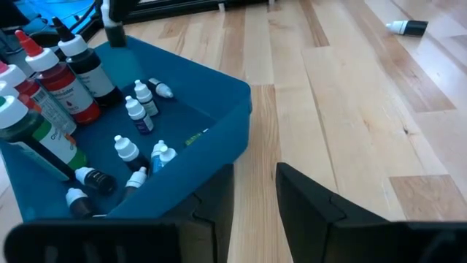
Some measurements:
If a plan requires the white cap @ <13, 109> to be right of the gripper in the camera view, is that requirement met?
A: yes
B: no
B
A cursor meant for the small whitish bottle @ <144, 98> was placed on the white cap @ <13, 109> by mistake. Which direction, as seen in this photo, corrects it: left or right?
A: left
B: right
B
Would the white cap @ <13, 109> need a longer hook than the small whitish bottle @ <144, 98> to pull it in to the camera?
A: no
B: yes
A
If the robot turned its wrist camera as little as possible so that the small whitish bottle @ <144, 98> ended up dead centre, would it turn right or left?
A: left
B: right
A
